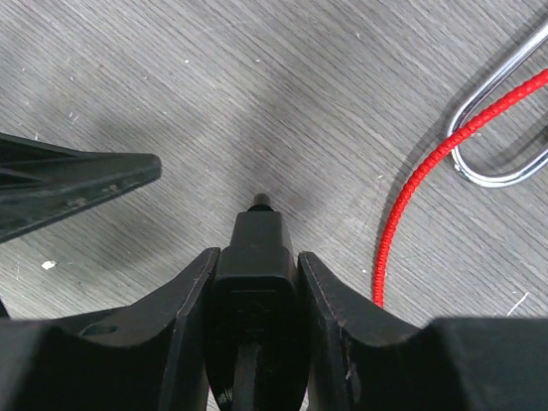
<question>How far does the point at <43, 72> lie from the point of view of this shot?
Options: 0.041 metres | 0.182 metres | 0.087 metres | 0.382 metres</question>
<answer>0.182 metres</answer>
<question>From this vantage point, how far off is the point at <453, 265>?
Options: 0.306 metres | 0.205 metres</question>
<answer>0.205 metres</answer>
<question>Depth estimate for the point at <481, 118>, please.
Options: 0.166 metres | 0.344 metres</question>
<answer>0.166 metres</answer>
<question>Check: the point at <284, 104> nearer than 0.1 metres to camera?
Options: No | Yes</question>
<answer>No</answer>
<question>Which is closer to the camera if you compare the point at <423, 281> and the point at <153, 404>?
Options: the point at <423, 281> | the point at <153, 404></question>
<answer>the point at <153, 404></answer>
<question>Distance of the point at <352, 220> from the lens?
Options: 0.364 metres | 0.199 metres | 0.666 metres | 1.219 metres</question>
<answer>0.199 metres</answer>
